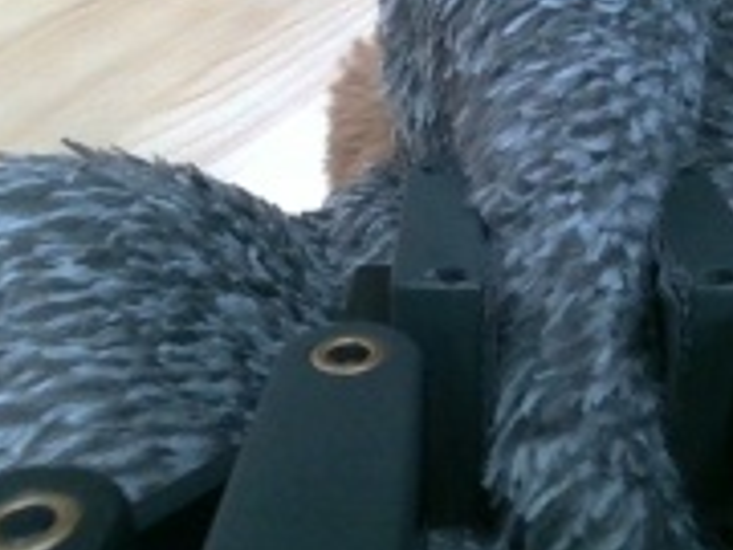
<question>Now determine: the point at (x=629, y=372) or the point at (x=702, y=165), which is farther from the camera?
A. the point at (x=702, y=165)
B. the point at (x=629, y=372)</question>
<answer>A.</answer>
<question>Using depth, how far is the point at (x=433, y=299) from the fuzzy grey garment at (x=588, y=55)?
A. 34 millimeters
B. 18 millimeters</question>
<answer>A.</answer>
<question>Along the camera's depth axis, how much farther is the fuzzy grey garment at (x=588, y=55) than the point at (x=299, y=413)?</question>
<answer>23 millimeters</answer>
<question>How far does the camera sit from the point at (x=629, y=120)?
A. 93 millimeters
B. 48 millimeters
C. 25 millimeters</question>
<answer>A.</answer>
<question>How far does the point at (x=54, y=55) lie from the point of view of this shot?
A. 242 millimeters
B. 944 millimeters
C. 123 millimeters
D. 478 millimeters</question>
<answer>A.</answer>
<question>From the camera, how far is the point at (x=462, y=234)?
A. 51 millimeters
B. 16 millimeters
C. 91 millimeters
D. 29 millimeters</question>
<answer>C.</answer>
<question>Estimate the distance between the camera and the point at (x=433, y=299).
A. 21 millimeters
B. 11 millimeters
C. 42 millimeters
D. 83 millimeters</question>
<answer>D.</answer>
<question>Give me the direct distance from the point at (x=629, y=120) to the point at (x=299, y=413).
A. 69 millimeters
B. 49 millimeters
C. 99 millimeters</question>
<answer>B.</answer>
